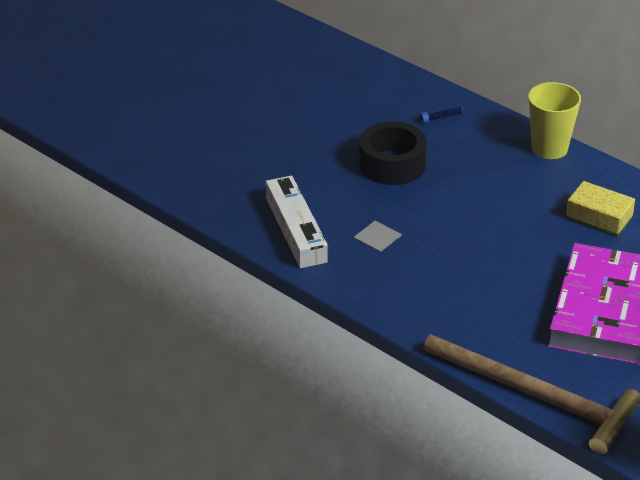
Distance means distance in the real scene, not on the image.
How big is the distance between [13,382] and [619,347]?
1.68 meters

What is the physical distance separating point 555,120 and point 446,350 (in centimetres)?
50.8

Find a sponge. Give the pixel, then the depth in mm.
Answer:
(600, 209), 2570 mm

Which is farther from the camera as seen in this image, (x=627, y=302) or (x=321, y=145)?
(x=321, y=145)

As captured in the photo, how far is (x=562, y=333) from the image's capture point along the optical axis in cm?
237.2

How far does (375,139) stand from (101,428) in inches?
44.09

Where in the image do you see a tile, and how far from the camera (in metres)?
(377,236), 2.582 metres

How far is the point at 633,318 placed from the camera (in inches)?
93.95

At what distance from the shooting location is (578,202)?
8.477 feet

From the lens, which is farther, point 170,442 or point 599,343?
point 170,442

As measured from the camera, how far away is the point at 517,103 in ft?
10.74

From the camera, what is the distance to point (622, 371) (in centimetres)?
235.3

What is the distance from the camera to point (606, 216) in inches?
101.05

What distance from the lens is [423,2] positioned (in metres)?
3.31

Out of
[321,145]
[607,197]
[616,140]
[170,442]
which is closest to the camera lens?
[607,197]

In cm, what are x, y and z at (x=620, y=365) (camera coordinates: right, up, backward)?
(42.2, -17.6, -236.2)

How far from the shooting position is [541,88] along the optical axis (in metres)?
2.72

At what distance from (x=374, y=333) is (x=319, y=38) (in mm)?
781

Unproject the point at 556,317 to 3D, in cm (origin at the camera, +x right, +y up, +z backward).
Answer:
(33.6, -11.0, -238.9)
